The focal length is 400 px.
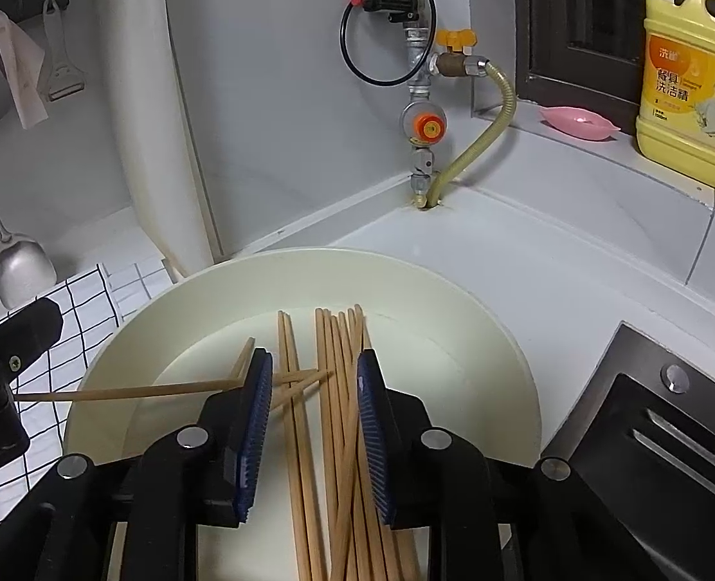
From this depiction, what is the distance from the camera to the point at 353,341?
1.057ft

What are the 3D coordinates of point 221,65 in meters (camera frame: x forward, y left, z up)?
(0.299, 0.118, 0.202)

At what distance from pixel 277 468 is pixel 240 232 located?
251mm

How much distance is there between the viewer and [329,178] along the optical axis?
1.486ft

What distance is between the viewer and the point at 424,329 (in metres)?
0.324

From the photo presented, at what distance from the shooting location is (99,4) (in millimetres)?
320

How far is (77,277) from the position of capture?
1.322ft

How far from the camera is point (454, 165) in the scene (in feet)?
1.525

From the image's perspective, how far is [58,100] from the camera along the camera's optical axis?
375 mm

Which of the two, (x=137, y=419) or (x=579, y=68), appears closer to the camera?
(x=137, y=419)

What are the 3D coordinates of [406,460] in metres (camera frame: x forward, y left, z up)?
(0.077, -0.011, -0.035)

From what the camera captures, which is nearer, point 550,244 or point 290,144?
point 290,144

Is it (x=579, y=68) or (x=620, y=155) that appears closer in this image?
(x=620, y=155)

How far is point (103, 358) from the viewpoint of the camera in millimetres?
241

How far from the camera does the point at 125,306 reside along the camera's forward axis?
1.309 ft

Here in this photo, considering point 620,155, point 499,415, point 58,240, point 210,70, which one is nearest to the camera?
point 499,415

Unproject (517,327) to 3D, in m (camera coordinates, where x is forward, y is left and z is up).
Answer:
(0.362, -0.156, -0.037)

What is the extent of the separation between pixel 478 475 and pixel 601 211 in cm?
42.1

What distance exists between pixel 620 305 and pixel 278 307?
0.370 meters

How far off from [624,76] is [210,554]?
673 millimetres

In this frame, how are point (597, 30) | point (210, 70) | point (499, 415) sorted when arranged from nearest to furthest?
point (499, 415)
point (210, 70)
point (597, 30)

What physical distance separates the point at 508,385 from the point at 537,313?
6.58 inches

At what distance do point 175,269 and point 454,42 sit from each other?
42.5 cm
